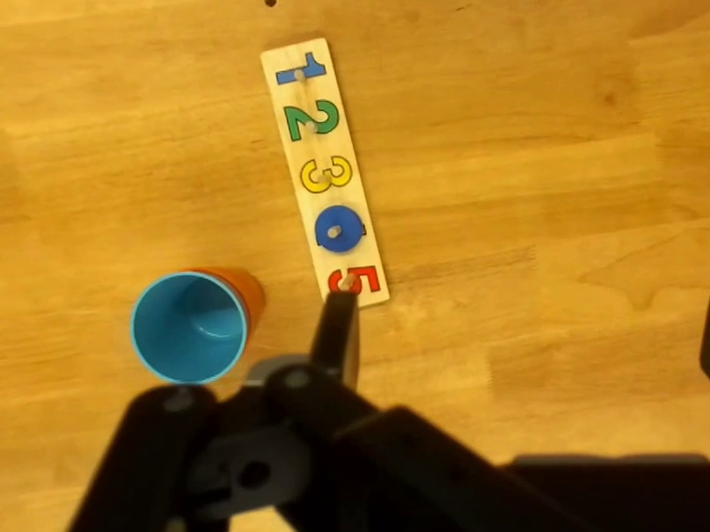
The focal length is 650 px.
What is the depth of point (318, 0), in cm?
51.9
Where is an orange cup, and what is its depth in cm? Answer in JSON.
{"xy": [249, 293], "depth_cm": 48.5}
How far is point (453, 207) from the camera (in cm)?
53.5
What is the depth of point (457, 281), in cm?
54.0
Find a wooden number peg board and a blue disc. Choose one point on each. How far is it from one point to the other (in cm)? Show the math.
Wooden number peg board: pixel (309, 148), depth: about 52.8 cm
Blue disc: pixel (340, 230), depth: about 53.4 cm
Difference across the image: about 7.2 cm
Depth difference = 53.4 - 52.8 = 0.6 cm
Total distance = sqrt(difference across the image^2 + depth difference^2) = sqrt(7.2^2 + 0.6^2) = 7.2 cm
